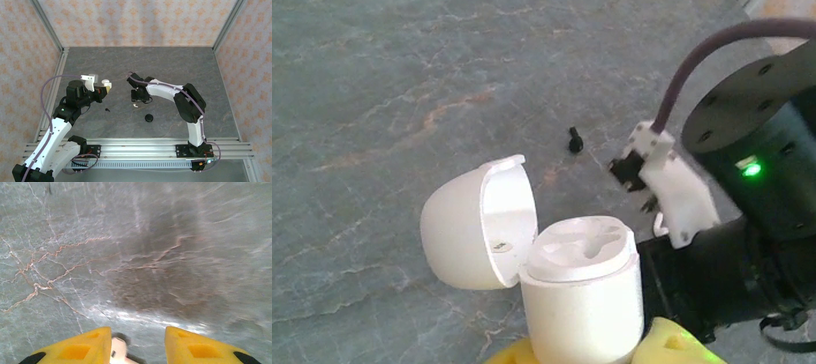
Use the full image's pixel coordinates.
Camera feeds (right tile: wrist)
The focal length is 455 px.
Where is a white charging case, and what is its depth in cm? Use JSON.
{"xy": [579, 287], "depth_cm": 7.0}
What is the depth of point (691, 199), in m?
0.282
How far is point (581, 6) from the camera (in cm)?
58.6
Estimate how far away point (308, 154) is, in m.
0.319
